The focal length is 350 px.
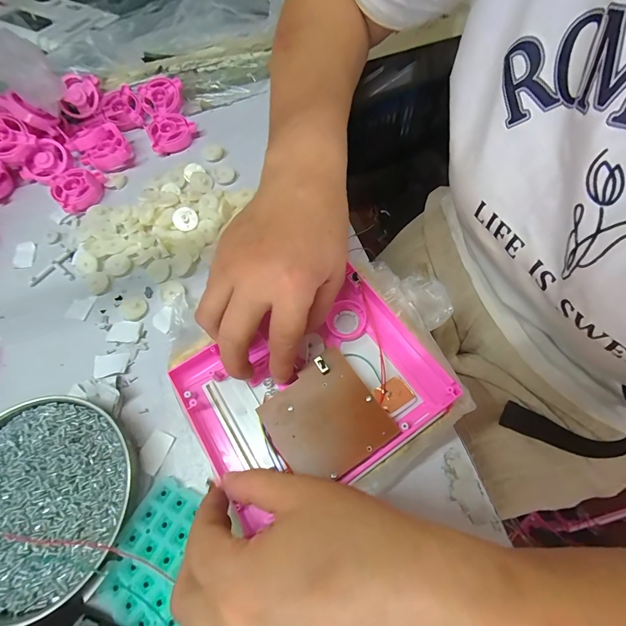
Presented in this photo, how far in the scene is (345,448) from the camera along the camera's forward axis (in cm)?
22.6

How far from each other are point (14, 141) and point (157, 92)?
0.16 m

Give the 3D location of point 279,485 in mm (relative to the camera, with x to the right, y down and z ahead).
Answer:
(-18, 92, 186)

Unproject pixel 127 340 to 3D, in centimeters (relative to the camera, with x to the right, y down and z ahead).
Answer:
(-16.4, 2.4, 30.7)

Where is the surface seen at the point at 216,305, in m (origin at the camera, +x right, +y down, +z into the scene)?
(-0.060, -0.004, 0.216)

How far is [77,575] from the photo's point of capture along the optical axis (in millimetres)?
228

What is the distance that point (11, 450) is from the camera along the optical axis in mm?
258

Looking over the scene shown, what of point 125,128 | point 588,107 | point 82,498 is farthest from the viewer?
point 125,128

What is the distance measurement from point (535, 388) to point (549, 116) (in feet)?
0.77

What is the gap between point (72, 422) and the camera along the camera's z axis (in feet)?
0.87

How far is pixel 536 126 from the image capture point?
0.20 m

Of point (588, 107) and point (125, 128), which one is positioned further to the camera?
point (125, 128)

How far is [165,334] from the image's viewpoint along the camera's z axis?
1.019ft

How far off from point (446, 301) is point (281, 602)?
222 mm

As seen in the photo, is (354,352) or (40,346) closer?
(354,352)

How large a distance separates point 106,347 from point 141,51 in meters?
0.38

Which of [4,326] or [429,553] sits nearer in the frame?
[429,553]

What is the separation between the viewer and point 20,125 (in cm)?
37.0

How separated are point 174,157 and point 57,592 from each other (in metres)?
0.40

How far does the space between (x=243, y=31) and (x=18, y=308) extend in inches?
16.48

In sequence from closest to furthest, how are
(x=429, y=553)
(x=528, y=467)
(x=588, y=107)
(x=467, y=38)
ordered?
(x=429, y=553) → (x=588, y=107) → (x=467, y=38) → (x=528, y=467)

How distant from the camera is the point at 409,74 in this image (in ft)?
2.83

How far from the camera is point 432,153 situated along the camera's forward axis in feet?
2.92
